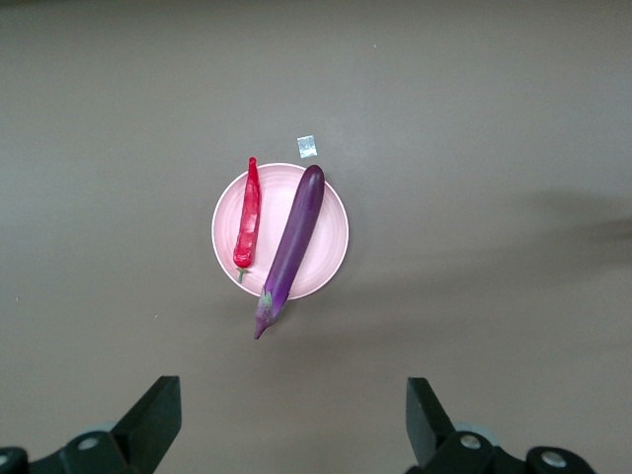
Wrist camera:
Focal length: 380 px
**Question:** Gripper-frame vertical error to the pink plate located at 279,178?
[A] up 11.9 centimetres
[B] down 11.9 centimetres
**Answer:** A

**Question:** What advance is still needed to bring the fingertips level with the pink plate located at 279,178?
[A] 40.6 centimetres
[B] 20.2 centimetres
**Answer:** A

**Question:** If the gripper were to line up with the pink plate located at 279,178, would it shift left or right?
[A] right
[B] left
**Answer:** B

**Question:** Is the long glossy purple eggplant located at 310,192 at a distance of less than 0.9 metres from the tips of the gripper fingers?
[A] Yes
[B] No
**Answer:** A

